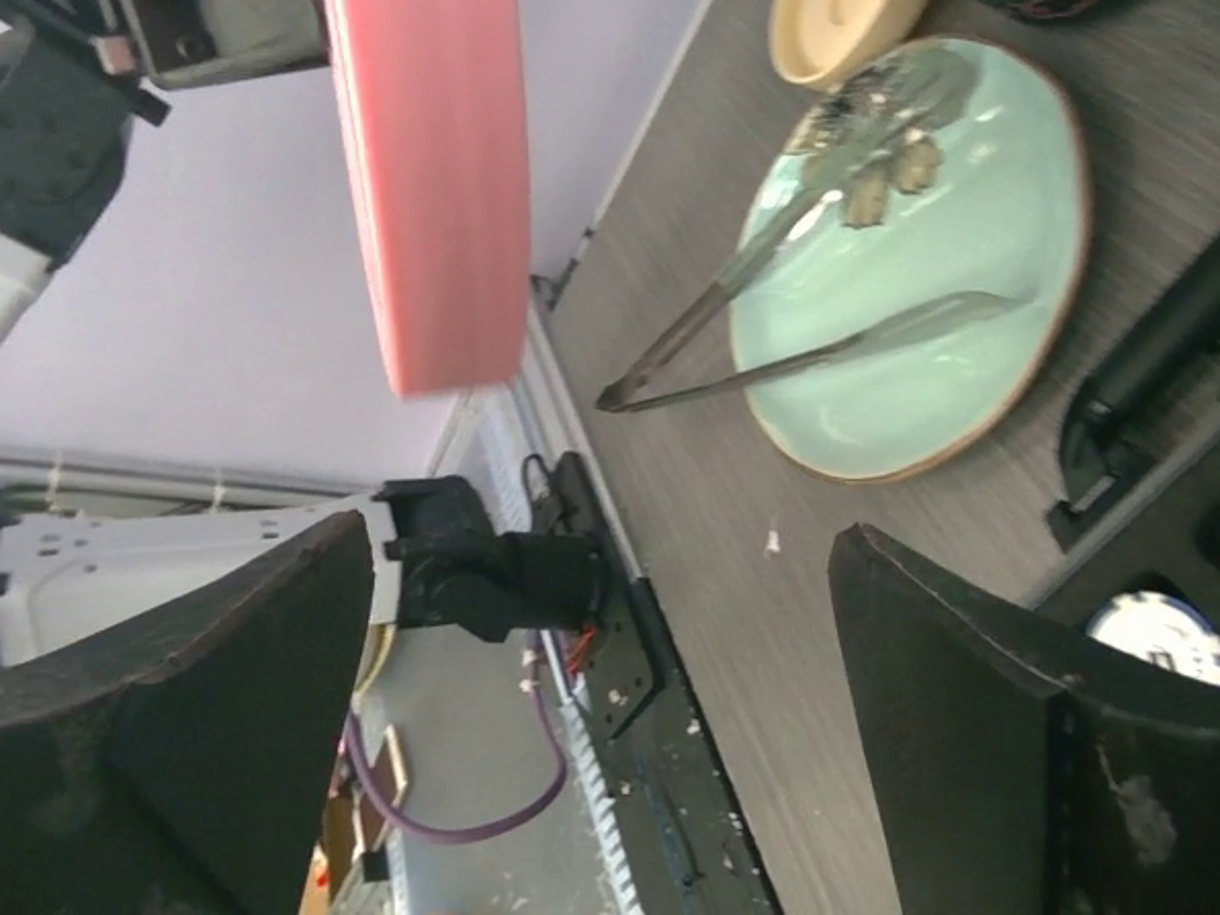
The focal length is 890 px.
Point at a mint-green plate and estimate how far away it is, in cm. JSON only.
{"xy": [870, 418], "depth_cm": 39.2}
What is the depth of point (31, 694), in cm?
7.4
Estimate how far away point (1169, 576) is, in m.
0.24
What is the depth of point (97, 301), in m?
0.69
